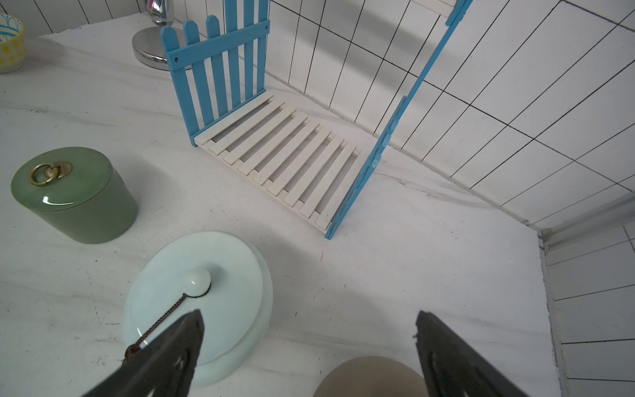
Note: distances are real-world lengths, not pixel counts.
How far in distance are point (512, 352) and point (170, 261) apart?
0.473 metres

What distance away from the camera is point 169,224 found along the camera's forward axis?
1.048ft

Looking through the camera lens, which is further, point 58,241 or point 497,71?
point 497,71

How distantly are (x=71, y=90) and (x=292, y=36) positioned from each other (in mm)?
459

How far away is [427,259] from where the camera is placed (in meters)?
0.385

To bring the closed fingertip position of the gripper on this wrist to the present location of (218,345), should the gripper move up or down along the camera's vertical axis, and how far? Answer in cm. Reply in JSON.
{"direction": "down", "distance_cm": 4.9}

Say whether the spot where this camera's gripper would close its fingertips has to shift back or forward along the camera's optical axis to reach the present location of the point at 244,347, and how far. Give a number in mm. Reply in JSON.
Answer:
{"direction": "forward", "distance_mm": 76}

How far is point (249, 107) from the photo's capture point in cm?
47.5

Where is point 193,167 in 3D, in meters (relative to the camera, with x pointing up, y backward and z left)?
(0.049, -0.380, 0.198)

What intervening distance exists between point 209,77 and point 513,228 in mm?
749

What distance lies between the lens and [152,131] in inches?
15.81

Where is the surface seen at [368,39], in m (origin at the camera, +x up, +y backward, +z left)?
(0.312, -0.466, -0.125)

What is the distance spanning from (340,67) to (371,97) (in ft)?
0.321

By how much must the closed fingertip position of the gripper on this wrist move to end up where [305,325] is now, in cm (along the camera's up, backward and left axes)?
(-10.2, -19.3, 0.5)

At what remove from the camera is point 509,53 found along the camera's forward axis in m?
0.366

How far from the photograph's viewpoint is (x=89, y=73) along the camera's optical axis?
17.43 inches

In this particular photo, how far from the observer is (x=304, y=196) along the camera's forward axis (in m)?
0.394

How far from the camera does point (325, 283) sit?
1.060 feet

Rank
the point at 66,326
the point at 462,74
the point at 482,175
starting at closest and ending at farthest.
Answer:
the point at 66,326 → the point at 462,74 → the point at 482,175

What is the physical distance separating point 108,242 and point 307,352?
0.287 m

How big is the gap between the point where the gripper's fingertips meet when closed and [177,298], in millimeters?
127

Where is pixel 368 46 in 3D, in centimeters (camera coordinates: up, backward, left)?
(30.2, -47.3, -12.6)

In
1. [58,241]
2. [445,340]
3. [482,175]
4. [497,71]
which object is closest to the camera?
[445,340]

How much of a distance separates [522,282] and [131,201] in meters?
0.657

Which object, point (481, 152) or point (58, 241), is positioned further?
point (481, 152)

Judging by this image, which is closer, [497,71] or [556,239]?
[497,71]

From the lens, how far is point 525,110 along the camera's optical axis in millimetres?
396
